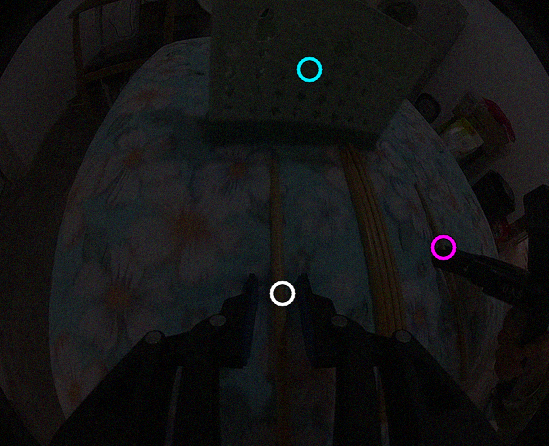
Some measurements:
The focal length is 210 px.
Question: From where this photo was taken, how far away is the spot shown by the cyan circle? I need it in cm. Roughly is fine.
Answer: about 12 cm

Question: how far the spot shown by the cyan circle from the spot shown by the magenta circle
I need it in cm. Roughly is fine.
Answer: about 20 cm

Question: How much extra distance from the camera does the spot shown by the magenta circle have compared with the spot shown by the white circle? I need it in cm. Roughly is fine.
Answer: about 5 cm

